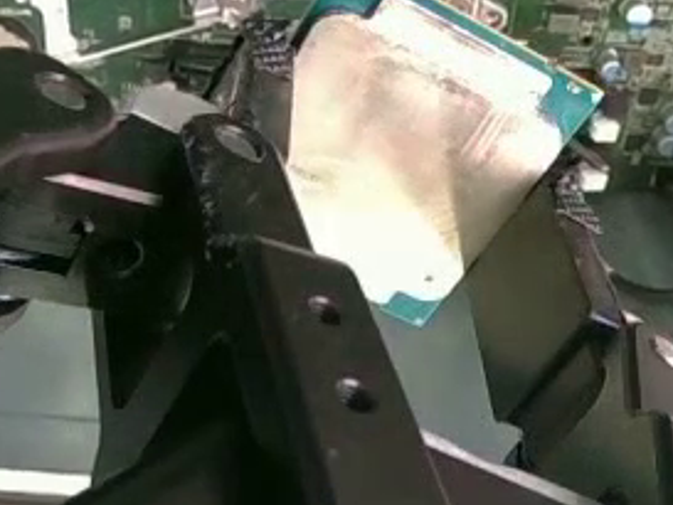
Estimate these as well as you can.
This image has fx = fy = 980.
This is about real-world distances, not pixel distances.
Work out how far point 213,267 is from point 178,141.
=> 24 millimeters
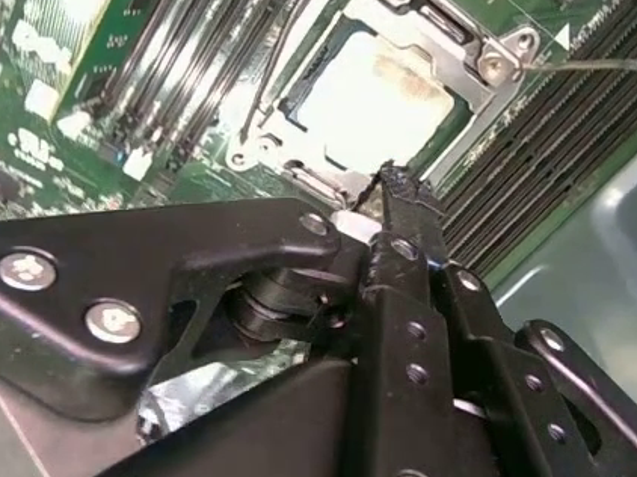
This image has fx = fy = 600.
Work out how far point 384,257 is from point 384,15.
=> 104 millimeters
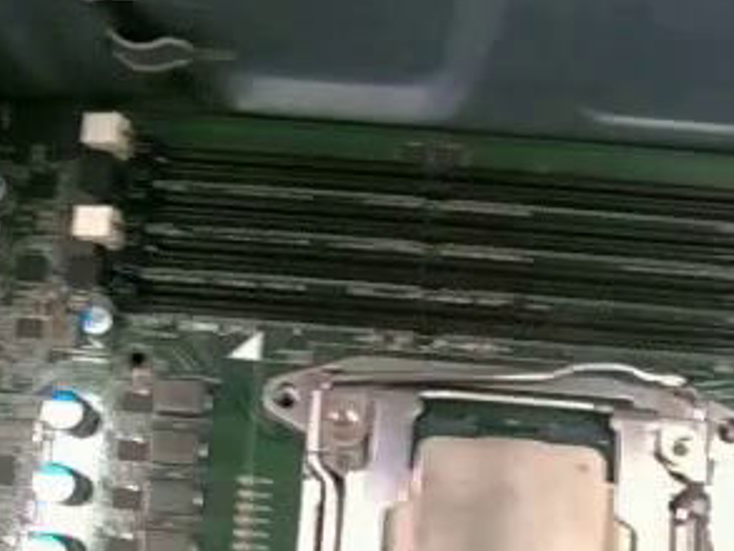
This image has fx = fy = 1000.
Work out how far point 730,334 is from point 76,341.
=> 139 millimeters
